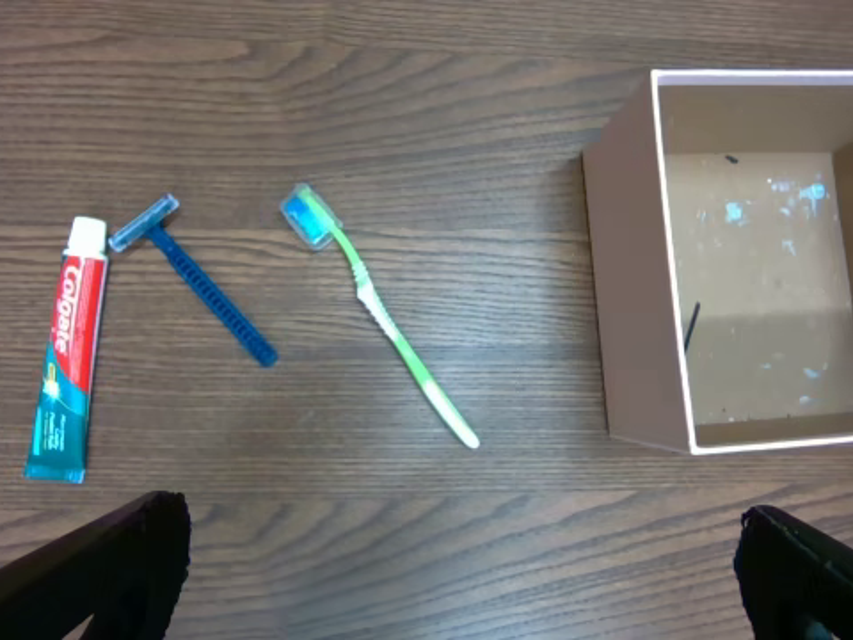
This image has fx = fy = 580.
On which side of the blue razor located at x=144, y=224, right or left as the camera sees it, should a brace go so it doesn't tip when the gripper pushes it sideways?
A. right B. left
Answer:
B
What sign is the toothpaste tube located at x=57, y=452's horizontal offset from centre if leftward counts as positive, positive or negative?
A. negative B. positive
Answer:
B
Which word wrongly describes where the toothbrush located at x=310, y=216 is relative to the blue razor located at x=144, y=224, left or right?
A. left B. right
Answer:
A
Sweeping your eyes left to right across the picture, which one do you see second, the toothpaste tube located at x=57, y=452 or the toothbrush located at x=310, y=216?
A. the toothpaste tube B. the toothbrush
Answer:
B
